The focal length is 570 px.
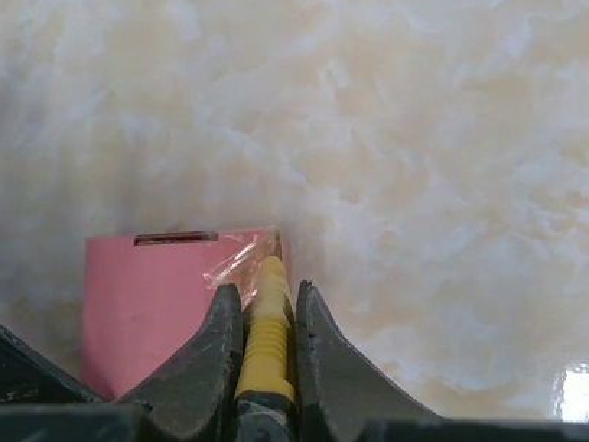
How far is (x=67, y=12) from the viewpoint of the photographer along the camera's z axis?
28.2 cm

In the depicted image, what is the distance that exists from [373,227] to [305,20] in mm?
101

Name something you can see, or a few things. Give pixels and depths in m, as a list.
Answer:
- yellow knife (264,334): 0.116 m

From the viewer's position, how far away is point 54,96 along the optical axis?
0.274m

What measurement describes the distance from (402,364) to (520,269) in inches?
2.38

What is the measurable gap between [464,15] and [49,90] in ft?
0.649

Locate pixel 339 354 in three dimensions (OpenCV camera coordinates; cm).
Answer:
(0.8, 2.3, 9.8)

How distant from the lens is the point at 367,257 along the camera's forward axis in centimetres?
23.5

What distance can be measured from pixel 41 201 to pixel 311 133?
13.0cm

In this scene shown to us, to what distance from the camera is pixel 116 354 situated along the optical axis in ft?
0.709

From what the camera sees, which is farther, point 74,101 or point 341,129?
point 74,101

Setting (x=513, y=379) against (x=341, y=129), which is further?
(x=341, y=129)

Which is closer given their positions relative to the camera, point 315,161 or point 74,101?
point 315,161

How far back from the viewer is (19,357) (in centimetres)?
19.1

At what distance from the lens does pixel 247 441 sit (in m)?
0.081

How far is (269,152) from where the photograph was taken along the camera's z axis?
25.1 cm

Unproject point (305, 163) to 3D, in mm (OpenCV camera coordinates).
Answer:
(5, -25, 247)

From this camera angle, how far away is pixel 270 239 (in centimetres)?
22.3
